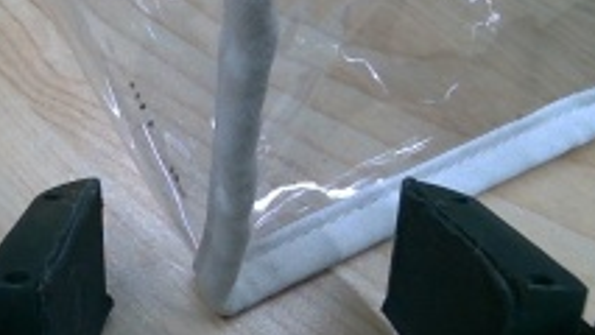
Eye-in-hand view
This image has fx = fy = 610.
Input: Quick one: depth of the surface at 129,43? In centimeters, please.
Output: About 13.9 cm
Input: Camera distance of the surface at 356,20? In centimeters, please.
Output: About 15.8 cm
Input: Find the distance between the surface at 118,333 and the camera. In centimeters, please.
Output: About 10.1 cm
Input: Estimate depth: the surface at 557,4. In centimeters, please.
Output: About 17.7 cm
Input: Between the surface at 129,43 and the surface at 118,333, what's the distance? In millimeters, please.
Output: About 70 mm
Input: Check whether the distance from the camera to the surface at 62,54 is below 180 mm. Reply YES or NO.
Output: YES
